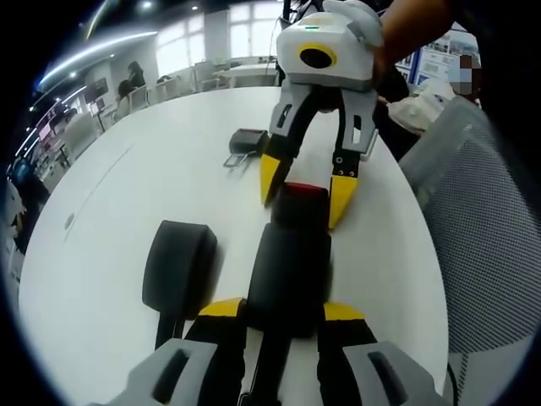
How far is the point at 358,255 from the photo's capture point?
148 mm

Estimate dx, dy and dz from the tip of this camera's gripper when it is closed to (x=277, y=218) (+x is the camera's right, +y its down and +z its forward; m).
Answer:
(-0.005, -0.057, 0.031)

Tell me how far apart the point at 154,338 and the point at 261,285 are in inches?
4.30

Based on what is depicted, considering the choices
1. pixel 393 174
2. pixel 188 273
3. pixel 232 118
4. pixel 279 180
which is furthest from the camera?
pixel 232 118

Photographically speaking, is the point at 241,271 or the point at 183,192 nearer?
the point at 241,271

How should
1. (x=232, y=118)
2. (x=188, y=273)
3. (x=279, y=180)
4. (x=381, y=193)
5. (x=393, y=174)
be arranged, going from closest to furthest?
(x=188, y=273) → (x=279, y=180) → (x=381, y=193) → (x=393, y=174) → (x=232, y=118)

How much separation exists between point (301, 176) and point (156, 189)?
0.194 meters

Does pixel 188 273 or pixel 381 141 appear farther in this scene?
pixel 381 141

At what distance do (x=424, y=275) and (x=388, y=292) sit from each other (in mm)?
54

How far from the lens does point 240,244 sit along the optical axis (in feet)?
0.510

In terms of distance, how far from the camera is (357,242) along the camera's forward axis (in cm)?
15.7

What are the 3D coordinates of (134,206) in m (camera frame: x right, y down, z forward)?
(-0.193, -0.014, 0.182)

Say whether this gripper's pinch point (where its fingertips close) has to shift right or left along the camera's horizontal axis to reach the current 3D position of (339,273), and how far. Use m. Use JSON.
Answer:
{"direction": "right", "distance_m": 0.047}

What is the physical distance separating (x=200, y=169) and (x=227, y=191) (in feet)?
0.222

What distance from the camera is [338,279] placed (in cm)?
13.6

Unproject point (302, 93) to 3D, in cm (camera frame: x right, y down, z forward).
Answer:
(2.3, -12.1, 14.3)

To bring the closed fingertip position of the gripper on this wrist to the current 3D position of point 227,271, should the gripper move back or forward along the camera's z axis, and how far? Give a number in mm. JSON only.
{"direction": "forward", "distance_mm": 23}

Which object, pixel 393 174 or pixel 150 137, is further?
pixel 150 137

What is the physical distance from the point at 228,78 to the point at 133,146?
2.134 m

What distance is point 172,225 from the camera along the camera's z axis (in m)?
0.127

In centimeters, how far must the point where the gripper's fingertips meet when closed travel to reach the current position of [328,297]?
3.7

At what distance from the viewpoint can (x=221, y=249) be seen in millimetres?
152

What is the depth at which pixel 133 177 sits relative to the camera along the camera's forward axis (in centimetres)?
22.2

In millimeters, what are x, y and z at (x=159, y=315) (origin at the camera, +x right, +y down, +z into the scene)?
(-101, 82, 109)

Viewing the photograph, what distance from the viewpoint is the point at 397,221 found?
0.567ft

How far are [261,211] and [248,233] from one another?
0.093ft

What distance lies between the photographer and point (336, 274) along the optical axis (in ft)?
0.454
